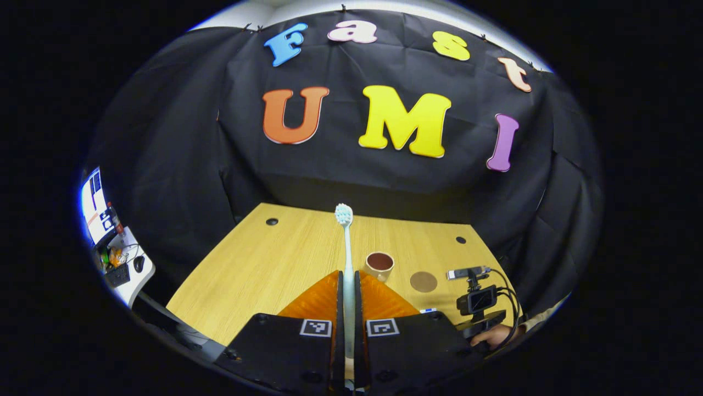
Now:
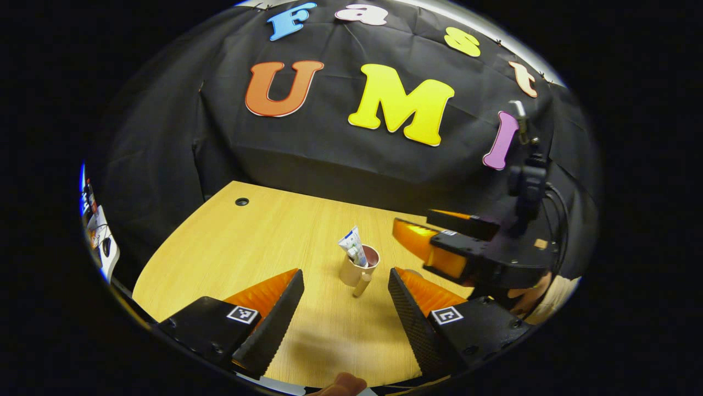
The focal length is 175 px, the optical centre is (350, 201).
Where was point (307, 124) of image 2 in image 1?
[322, 148]
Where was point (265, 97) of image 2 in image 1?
[281, 125]
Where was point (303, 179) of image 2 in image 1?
[325, 198]
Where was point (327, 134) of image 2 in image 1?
[341, 157]
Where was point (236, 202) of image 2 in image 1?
[267, 222]
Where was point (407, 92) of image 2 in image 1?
[408, 109]
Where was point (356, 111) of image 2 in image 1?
[365, 133]
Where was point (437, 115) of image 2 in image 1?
[438, 128]
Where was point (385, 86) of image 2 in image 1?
[387, 106]
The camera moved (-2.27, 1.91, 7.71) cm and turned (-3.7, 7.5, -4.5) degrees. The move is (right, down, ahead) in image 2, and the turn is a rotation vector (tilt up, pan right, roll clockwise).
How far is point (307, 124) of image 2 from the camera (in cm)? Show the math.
Same point in image 1: (322, 148)
Lens distortion: too large to triangulate
Estimated depth: about 55.5 cm
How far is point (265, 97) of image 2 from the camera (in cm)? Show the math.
Same point in image 1: (281, 125)
Lens distortion: too large to triangulate
Estimated depth: about 48.6 cm
